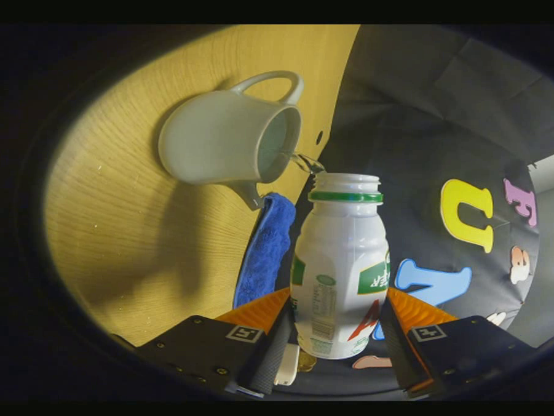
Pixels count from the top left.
**Could you estimate how far point [276, 307] is from the camera?**
103 mm

**Which object, point [443, 336] or point [415, 174], has more distance to the camera?**
point [415, 174]

**What's the camera's distance to point [361, 251]?**
82 mm

**Who's closer to the camera, point [406, 141] or point [319, 244]?**
point [319, 244]

**For this image, is point [358, 316] less than 150 mm away from the camera?**
yes

